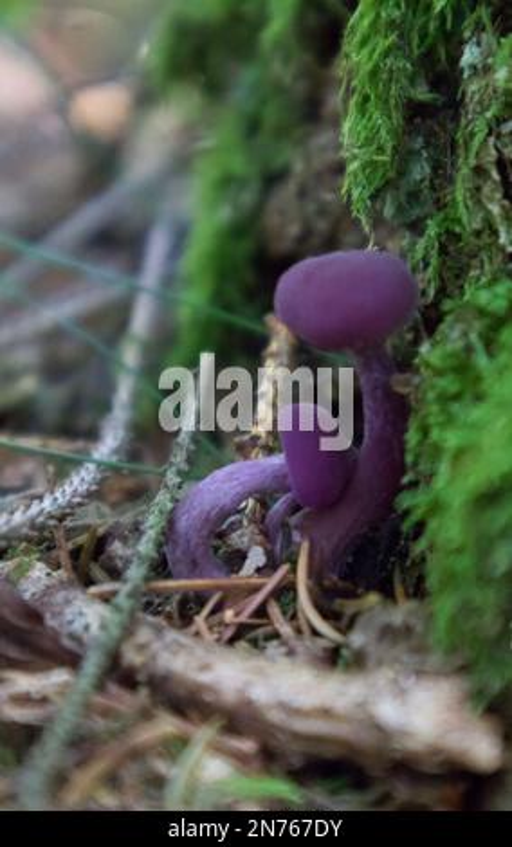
### Quick one: depth of the mushroom cap at (x=347, y=298)?
214 millimeters

### Can you tell how far the mushroom stem at (x=368, y=465) is from the camera?
233 millimeters

### I'd like the distance from the camera to the dried stick at (x=289, y=692).
207 millimeters

### Does point (x=76, y=491) fall at a range of less than 600 millimeters from the camera? Yes or no?
Yes

